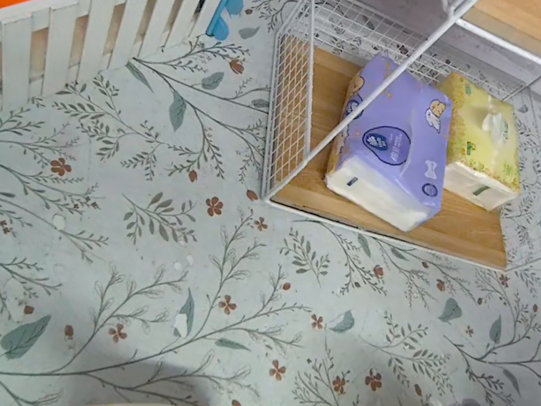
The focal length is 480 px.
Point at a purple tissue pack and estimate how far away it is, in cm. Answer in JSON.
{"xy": [385, 167], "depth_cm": 43.1}
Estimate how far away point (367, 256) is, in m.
0.465
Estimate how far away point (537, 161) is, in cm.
65.7
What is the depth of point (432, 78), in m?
0.604
